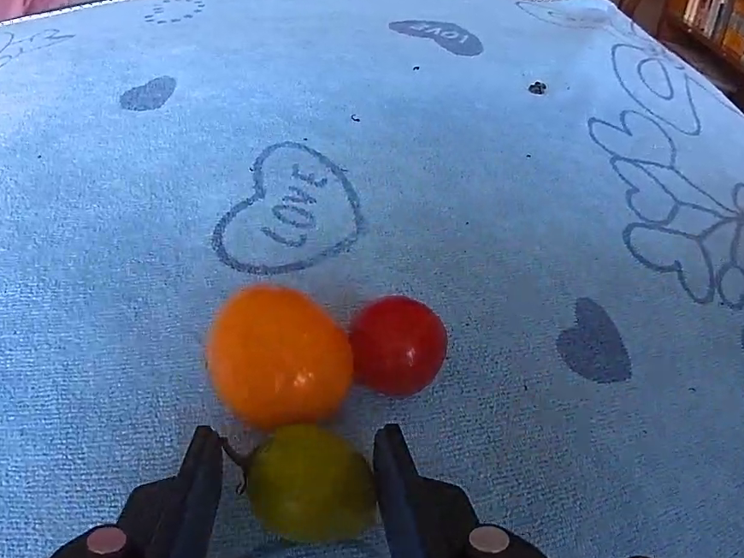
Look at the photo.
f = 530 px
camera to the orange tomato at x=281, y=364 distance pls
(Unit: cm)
12.9 centimeters
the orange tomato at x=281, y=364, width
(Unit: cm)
4.0 centimeters
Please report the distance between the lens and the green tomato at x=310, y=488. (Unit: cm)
11.2 centimeters
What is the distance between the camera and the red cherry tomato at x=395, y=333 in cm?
14.1 centimeters
